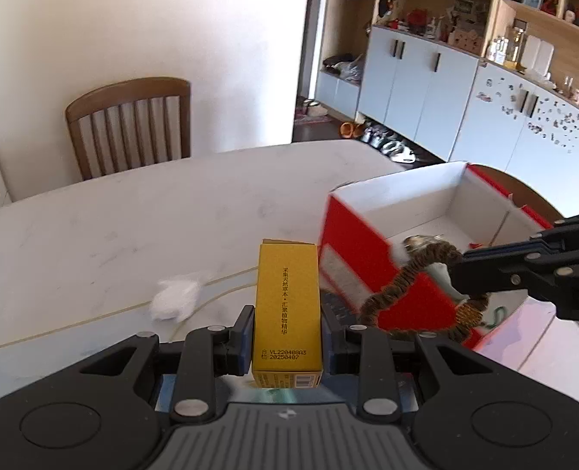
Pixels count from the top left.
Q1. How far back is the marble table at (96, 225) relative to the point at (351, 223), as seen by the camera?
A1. That's about 9.5 cm.

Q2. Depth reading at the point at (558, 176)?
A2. 136.3 cm.

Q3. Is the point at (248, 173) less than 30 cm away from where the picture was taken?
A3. no

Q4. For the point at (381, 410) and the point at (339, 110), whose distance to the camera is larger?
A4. The more distant is the point at (339, 110).

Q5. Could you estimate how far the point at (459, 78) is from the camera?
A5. I'd estimate 173.4 cm.

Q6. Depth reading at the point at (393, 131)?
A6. Roughly 247.0 cm from the viewpoint.

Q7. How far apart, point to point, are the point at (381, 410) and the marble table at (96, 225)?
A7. I'd say 46.7 cm.

